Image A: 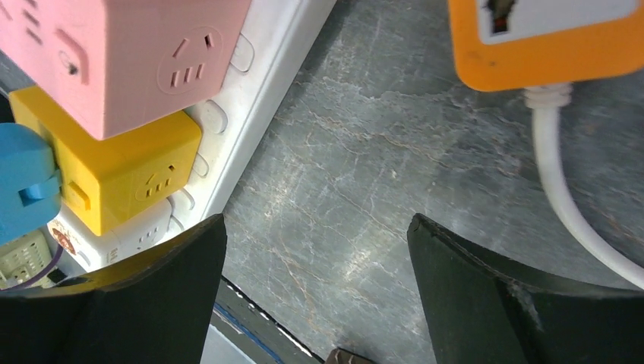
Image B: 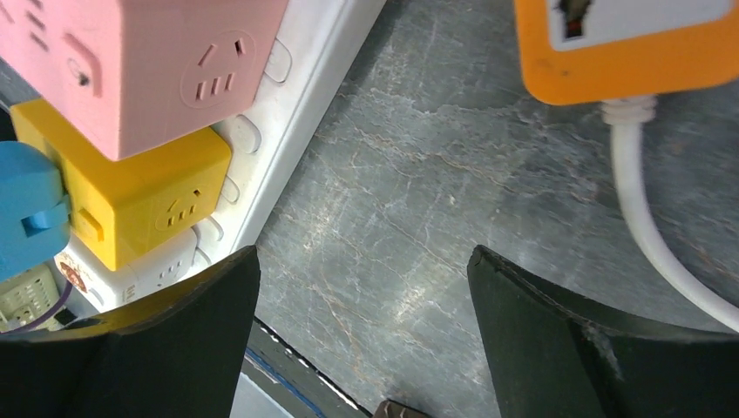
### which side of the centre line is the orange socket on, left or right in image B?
right

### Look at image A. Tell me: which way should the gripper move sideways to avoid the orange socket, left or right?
left

